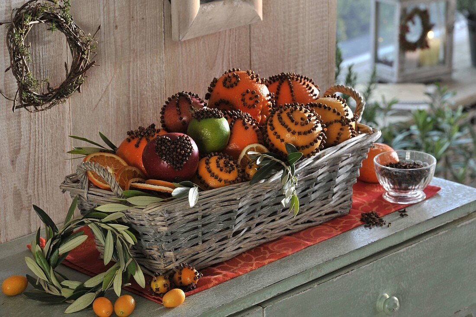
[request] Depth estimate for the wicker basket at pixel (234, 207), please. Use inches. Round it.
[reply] approx. 43 inches
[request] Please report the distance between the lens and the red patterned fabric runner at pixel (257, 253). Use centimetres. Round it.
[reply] approx. 116 centimetres
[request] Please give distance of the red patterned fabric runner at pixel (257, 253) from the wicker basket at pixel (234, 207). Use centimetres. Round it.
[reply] approx. 9 centimetres
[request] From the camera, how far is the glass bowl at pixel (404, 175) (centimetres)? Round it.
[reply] approx. 128 centimetres
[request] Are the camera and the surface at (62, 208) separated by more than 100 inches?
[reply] no
